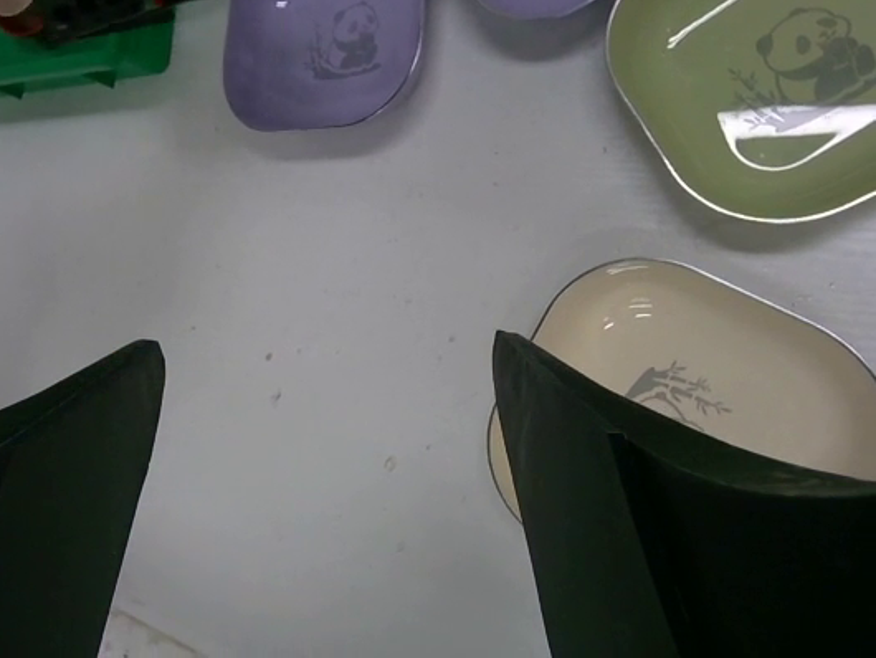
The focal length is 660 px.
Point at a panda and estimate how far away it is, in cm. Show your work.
Location: (818, 61)
Opposite edges: (793, 11), (842, 101)
Size in the image = √((842 − 793)² + (101 − 11)²) = 102 px
Actual size ≈ 4.8 cm
Distance from the camera = focal length × actual size ÷ size in the image = 660 × 4.8 ÷ 102 = 31.1 cm
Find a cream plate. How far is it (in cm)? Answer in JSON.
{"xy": [668, 336], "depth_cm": 31.2}
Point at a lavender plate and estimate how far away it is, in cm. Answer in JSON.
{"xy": [323, 47], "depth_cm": 43.4}
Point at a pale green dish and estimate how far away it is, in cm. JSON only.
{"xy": [741, 37], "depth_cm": 30.9}
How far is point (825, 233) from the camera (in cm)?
28.7
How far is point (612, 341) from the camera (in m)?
0.323
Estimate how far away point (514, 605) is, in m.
0.337
